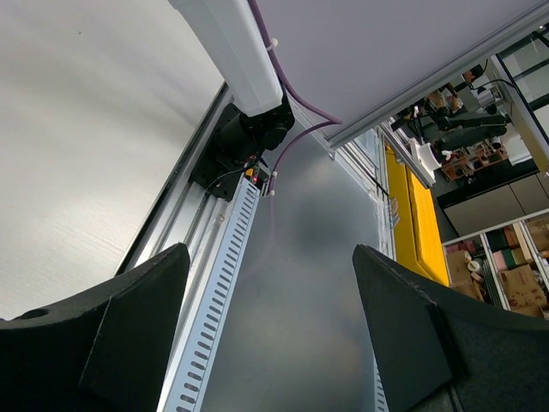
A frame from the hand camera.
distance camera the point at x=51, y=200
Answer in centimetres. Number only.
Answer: 32.1
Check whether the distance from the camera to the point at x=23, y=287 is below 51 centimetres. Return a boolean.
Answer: True
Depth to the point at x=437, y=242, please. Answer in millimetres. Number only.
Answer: 2805
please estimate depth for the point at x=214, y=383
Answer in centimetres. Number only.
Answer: 36.7
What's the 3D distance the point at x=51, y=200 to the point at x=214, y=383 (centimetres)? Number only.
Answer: 25.5
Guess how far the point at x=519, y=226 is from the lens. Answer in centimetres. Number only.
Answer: 372.8
